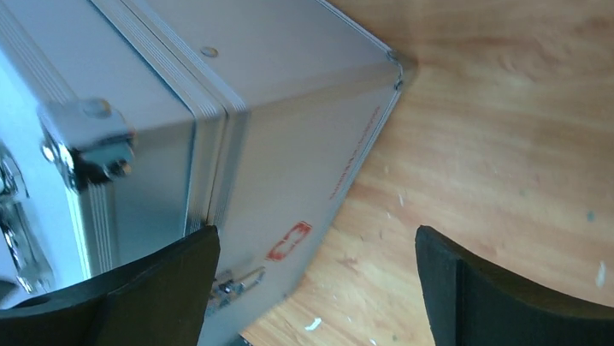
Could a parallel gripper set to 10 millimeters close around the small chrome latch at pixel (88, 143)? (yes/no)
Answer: No
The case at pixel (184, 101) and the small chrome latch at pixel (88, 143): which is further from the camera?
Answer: The case
